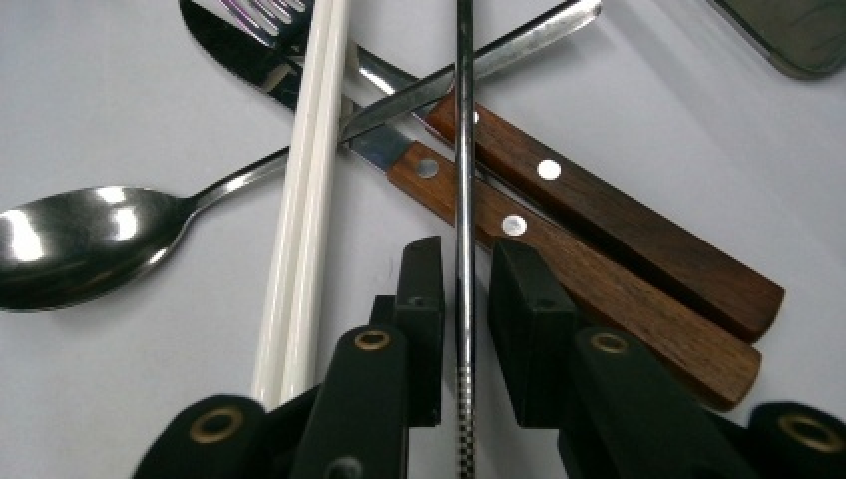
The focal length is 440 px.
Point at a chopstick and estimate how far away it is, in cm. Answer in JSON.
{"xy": [284, 374], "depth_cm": 10.3}
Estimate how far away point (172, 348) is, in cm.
11.1
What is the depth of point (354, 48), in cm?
13.6
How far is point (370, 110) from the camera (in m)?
0.125
